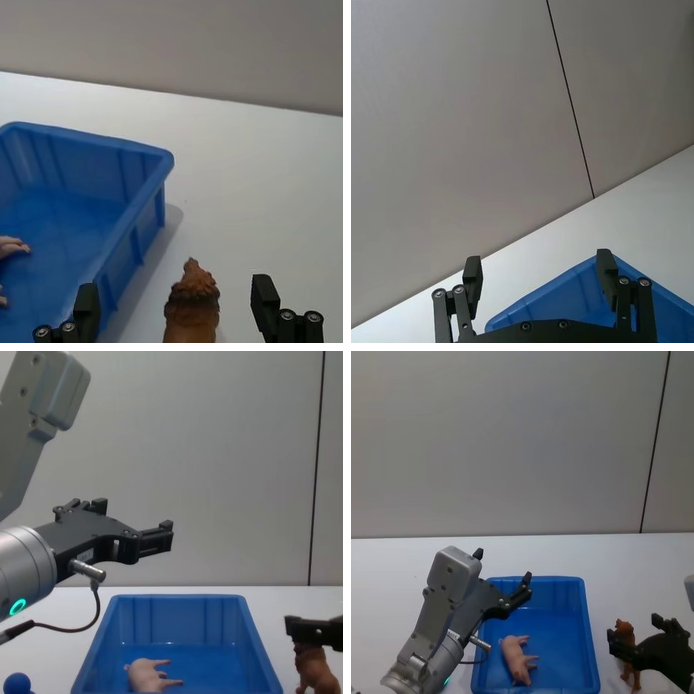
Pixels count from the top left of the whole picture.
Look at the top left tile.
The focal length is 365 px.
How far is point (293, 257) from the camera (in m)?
0.31
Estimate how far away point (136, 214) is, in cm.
25.8
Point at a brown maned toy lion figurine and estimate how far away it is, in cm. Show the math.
Position in the image: (192, 311)
Endpoints: (164, 310), (218, 313)
Apparent span = √((218 − 164)² + (313 − 310)²) = 54 px
True span ≈ 3.3 cm
Depth = focal length × true span ÷ apparent span = 365 × 3.3 ÷ 54 = 22.3 cm
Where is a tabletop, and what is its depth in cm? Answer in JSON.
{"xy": [314, 205], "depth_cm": 35.6}
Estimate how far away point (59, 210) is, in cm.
35.8
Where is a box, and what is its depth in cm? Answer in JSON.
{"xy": [138, 150], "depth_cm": 31.3}
